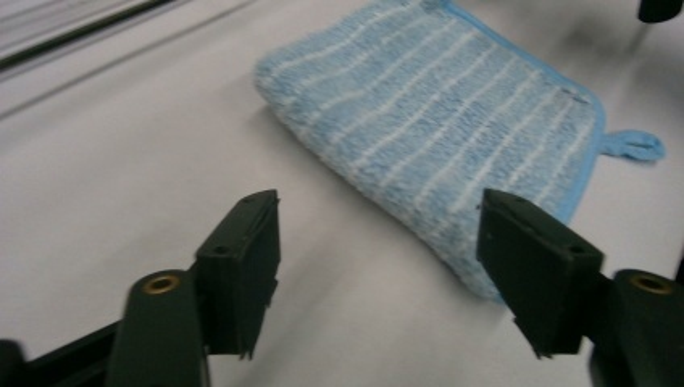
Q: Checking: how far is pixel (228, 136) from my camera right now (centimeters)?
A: 16.9 cm.
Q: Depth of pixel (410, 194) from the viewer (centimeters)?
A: 14.7 cm.
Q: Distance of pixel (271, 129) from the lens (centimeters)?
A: 17.6 cm.
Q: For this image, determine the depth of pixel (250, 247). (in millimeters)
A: 73 mm.
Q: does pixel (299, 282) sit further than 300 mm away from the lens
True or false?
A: False.
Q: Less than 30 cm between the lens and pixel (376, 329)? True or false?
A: True.
